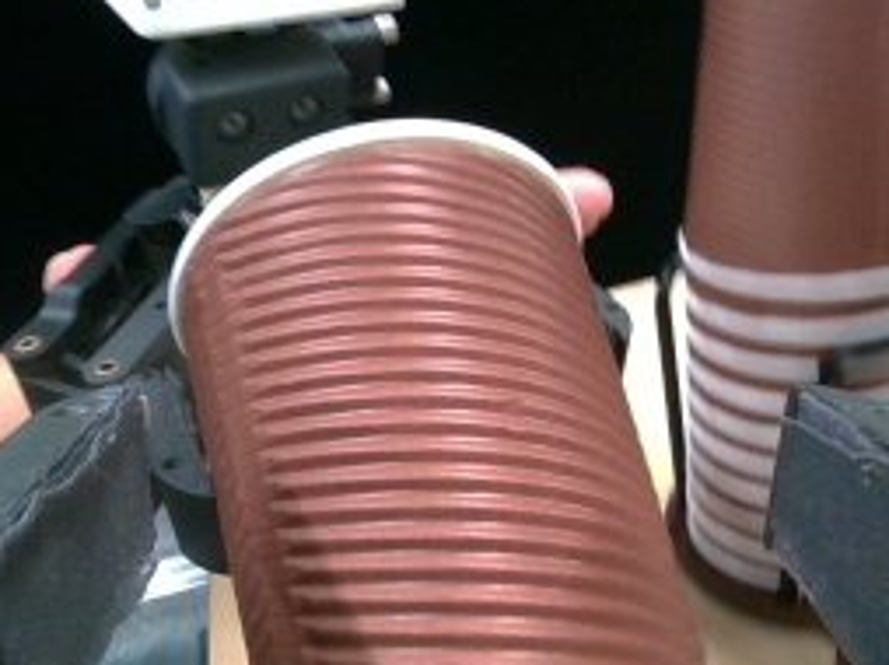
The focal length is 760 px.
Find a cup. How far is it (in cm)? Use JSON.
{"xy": [446, 488], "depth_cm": 9.9}
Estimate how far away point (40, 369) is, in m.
0.165
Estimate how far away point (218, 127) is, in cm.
18.5
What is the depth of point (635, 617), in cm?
10.0
